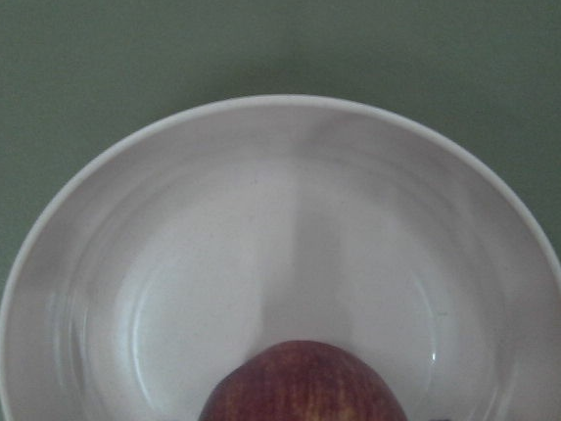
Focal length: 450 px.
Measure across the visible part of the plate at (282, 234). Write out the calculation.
Actual size: about 17.0 cm
Edge pixels: (17, 258), (556, 258)
Apparent size = 556 - 17 = 539 px
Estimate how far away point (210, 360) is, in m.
0.17
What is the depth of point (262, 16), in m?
0.16
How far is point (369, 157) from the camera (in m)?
0.15
